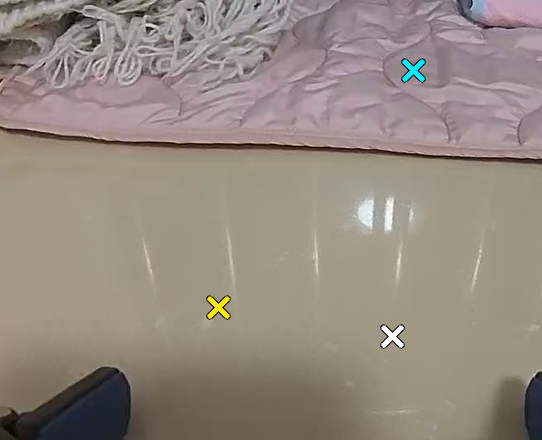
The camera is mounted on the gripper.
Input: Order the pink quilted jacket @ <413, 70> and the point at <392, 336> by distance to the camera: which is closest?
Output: point at <392, 336>
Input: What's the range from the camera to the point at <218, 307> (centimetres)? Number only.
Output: 18.8
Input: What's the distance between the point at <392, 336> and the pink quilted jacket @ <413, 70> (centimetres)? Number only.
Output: 17.4
